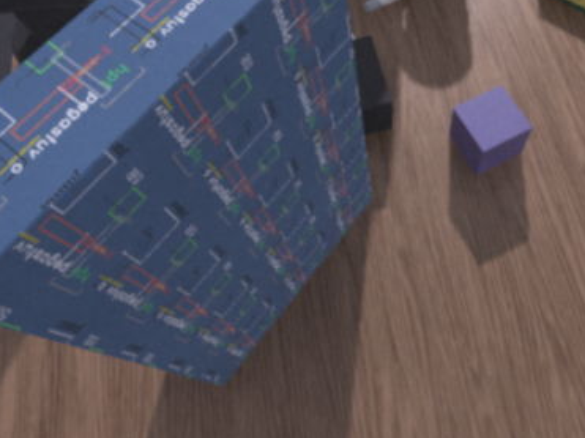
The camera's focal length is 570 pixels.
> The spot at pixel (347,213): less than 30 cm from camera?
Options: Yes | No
No
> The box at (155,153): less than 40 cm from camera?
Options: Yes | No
Yes
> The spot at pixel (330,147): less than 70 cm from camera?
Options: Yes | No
Yes
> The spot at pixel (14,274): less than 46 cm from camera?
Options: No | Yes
Yes
